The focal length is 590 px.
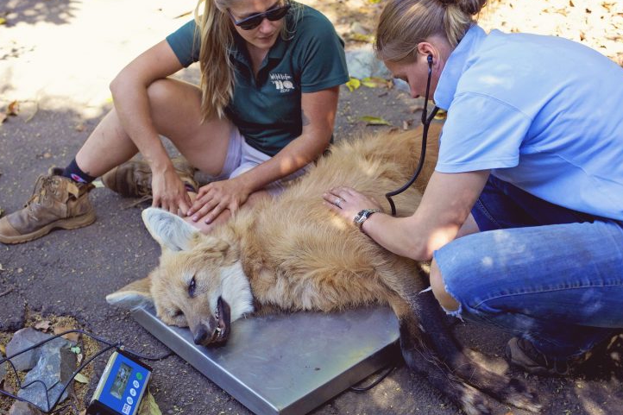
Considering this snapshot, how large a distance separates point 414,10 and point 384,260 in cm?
133

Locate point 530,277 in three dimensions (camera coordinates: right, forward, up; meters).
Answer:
(0.85, 2.31, -0.27)

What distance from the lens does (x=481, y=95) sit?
2.16m

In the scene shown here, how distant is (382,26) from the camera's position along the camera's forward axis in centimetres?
249

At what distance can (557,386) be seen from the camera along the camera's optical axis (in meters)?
2.81

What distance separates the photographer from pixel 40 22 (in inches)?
277

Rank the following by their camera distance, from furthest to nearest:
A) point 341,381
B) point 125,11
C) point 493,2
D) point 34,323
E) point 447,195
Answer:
point 125,11, point 493,2, point 34,323, point 341,381, point 447,195

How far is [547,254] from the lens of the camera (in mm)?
2291

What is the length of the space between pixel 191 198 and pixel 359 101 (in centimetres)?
216

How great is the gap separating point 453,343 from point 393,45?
1487 mm

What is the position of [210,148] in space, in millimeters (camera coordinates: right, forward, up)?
(-698, 4058, 404)

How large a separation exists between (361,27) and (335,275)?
389cm

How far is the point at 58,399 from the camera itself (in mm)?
2935

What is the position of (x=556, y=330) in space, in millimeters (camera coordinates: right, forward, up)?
(1050, 2540, -524)

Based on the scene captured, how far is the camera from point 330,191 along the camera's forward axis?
3.30 metres

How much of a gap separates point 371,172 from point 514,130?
1.49 m

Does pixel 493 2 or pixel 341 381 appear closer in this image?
pixel 341 381

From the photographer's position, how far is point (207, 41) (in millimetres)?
3477

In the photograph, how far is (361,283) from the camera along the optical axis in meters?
3.17

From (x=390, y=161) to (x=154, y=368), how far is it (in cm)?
186

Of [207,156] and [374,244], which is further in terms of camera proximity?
[207,156]

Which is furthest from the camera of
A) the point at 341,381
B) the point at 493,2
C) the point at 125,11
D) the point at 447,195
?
the point at 125,11
